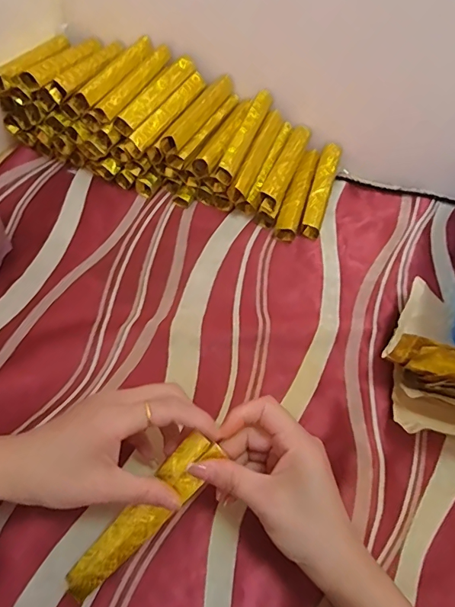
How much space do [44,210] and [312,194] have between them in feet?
0.989

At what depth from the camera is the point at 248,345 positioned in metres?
0.408

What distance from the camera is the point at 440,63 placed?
0.618 m

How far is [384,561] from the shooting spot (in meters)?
0.318

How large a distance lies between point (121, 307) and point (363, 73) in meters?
0.501

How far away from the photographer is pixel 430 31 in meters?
0.598

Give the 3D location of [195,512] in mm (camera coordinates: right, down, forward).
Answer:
(-24, 155, 330)

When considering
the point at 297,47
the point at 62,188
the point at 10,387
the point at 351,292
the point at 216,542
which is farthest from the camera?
the point at 297,47

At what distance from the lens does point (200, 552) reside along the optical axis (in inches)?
12.50

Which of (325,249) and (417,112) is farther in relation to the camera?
(417,112)

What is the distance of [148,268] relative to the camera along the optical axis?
1.479ft

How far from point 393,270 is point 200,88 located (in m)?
0.304

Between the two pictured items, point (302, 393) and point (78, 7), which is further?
point (78, 7)

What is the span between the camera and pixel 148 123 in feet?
1.527

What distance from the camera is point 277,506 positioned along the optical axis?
0.275 metres

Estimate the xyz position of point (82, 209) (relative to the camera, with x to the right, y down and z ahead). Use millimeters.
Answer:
(-163, -106, 487)

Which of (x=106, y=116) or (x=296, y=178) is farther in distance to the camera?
(x=296, y=178)

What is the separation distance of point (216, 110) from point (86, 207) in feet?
0.612

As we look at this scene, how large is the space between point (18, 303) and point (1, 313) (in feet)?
0.058

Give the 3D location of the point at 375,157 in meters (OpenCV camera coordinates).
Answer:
(0.234, -0.231, 0.693)

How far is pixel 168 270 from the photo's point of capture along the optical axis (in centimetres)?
45.0

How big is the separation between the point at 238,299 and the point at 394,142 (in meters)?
0.419

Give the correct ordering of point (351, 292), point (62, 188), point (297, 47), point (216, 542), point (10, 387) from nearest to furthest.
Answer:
point (216, 542) < point (10, 387) < point (351, 292) < point (62, 188) < point (297, 47)
